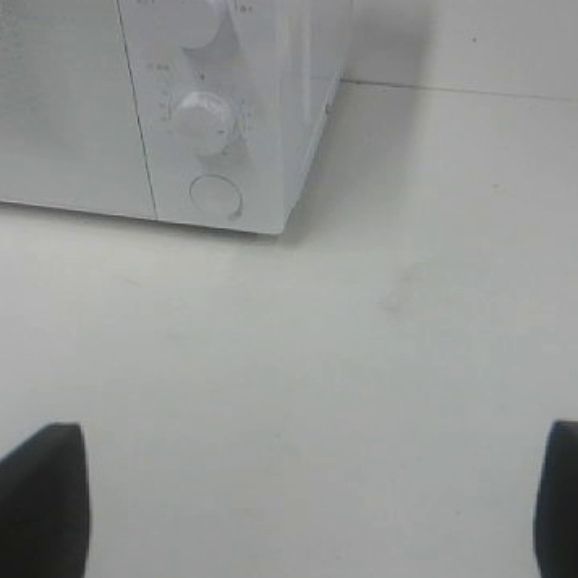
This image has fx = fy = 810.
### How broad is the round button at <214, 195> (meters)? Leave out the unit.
0.037

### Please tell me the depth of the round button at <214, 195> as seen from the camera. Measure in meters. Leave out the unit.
0.551

